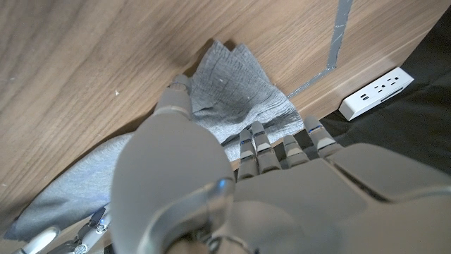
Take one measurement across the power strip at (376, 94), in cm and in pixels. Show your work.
True size ~ 5.7 cm
Edges: (369, 83), (381, 102)
Size in pixels = sqrt((381 - 369)**2 + (102 - 83)**2) = 22 px
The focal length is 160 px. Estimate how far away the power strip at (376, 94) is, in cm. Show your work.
Depth = focal length * true size / size in pixels = 160 * 5.7 / 22 = 41.5 cm
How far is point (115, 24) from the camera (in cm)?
11.1
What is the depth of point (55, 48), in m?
0.109
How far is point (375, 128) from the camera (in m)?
0.442
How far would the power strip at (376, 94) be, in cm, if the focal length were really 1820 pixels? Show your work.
Depth = focal length * true size / size in pixels = 1820 * 5.7 / 22 = 471.5 cm
